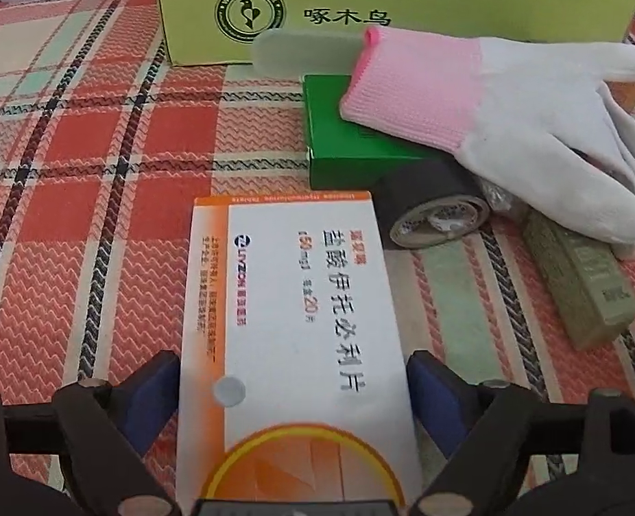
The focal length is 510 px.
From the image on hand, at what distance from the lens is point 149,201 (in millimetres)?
203

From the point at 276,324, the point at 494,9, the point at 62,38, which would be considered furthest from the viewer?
the point at 62,38

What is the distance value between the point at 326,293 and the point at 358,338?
0.056 feet

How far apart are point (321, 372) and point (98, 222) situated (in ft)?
0.389

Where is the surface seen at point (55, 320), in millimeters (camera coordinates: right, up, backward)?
(-95, -23, -167)

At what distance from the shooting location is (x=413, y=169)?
0.613 ft

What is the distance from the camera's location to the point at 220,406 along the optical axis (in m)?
0.127

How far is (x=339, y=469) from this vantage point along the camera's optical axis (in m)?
0.119

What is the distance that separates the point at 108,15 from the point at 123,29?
1.23 inches

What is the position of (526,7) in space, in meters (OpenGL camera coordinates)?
(0.117, 0.137, -0.240)

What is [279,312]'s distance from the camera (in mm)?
144

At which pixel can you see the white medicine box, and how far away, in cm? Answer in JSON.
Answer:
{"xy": [293, 321], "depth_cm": 14.2}

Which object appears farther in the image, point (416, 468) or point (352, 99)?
point (352, 99)

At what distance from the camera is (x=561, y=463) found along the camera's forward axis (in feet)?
0.457

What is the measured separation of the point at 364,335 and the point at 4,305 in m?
0.135

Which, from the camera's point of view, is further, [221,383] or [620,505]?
[221,383]

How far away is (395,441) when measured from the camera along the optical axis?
0.122 metres

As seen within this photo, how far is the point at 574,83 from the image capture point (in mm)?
196
